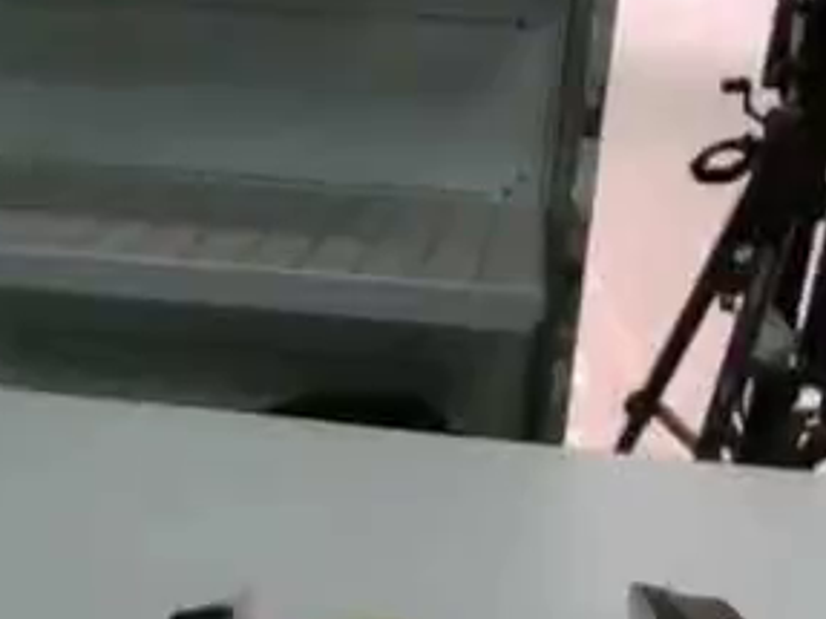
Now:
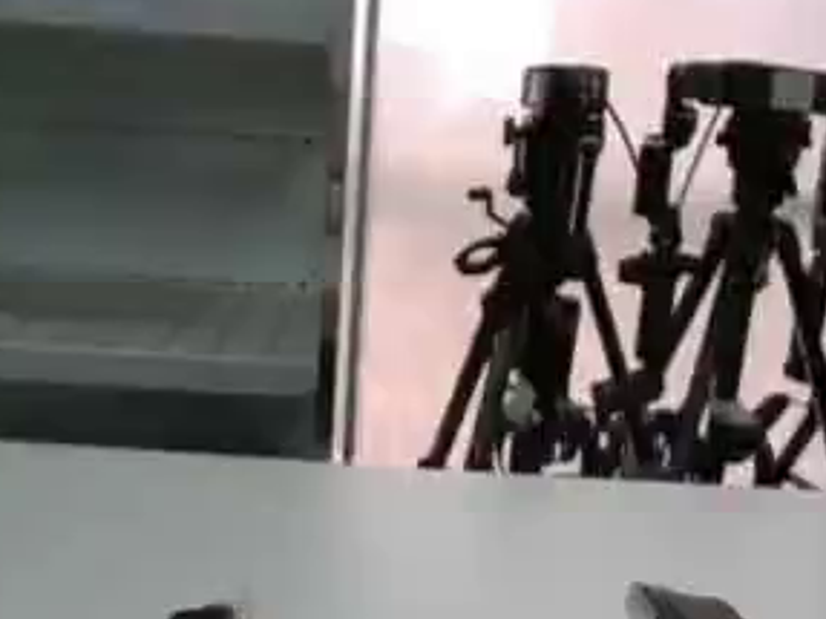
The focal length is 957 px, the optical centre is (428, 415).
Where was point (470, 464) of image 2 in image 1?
[704, 421]
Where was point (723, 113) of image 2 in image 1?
out of view
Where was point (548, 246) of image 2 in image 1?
[822, 149]
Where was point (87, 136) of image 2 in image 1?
[274, 21]
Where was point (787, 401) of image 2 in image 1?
out of view
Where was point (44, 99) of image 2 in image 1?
out of view
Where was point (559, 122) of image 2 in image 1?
out of view
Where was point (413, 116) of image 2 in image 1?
out of view
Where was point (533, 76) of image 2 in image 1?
out of view
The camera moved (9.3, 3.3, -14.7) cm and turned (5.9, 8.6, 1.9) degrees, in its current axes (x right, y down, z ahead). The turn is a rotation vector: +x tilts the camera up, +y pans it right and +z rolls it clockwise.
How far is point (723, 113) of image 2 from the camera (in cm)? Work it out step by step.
In image 1: out of view, so can't triangulate
Estimated depth ~ 121.2 cm
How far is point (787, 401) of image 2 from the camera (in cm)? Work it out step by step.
In image 1: out of view, so can't triangulate
Estimated depth ~ 131.6 cm
